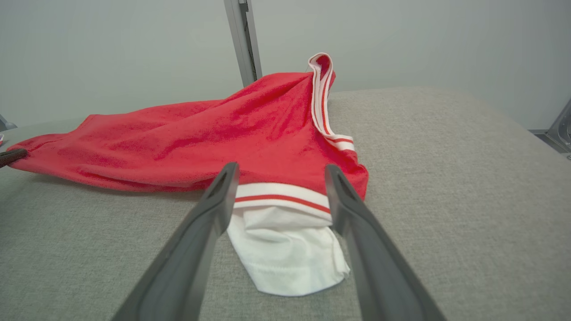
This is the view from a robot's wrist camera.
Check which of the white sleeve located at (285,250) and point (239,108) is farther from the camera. Point (239,108) lies farther out.
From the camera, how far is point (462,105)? Looks like 31.7 centimetres.
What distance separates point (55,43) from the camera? 60.6 centimetres from the camera.
